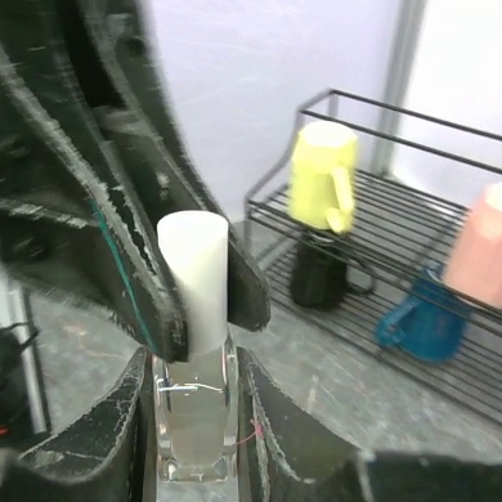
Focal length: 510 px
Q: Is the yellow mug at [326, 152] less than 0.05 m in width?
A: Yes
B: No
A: B: No
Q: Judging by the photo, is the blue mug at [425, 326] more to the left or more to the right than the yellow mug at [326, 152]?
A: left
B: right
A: B: right
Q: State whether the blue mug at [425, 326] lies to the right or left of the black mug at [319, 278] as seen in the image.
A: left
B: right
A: B: right
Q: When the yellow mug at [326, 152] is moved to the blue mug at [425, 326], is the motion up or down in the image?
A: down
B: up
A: A: down
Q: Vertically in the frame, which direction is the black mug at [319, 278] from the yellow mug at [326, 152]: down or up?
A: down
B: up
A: A: down
